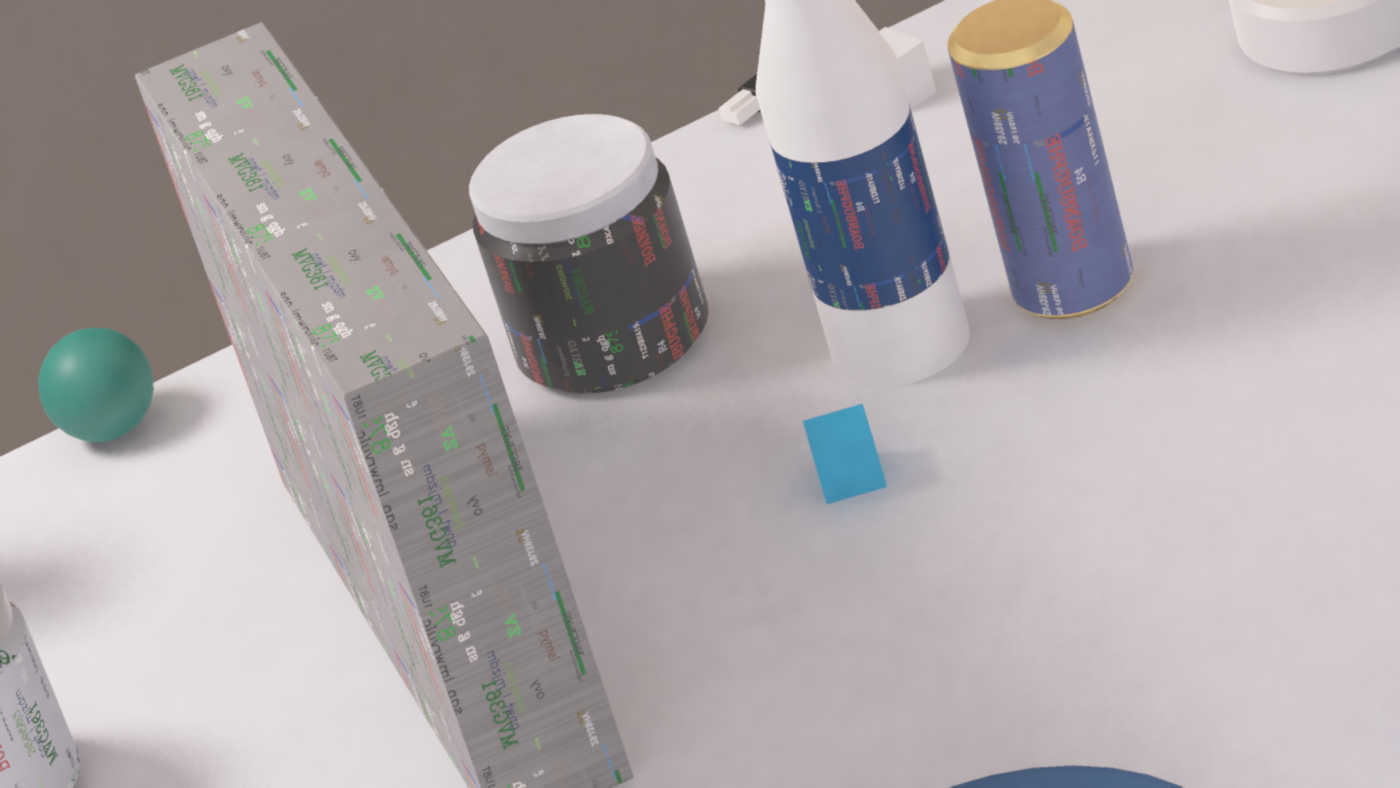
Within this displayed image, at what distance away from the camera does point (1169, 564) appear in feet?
6.67

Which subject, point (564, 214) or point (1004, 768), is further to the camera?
point (564, 214)

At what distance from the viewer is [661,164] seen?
7.323 feet

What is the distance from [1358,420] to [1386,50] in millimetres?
272

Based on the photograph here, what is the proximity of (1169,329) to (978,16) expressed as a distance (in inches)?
6.07

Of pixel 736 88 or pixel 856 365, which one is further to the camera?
pixel 736 88

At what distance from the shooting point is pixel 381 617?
2076 millimetres

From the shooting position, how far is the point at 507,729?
6.481 feet

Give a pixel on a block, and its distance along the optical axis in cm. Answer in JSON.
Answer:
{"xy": [844, 453], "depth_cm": 211.4}

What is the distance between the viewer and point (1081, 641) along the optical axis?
200.8 centimetres

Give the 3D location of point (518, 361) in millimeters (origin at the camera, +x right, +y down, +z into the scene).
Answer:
(-79, -14, 2252)

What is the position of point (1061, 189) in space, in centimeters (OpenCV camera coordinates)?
(15.1, -8.5, 215.4)

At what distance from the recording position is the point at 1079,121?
2.15 metres

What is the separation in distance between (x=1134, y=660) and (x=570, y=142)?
0.39 meters

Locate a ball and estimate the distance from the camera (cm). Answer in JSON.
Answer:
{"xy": [96, 384], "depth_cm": 227.2}

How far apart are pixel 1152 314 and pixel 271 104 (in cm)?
38.7

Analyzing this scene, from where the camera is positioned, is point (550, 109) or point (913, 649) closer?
point (913, 649)

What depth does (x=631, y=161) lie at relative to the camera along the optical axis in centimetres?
220.4

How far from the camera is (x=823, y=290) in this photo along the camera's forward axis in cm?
217.1
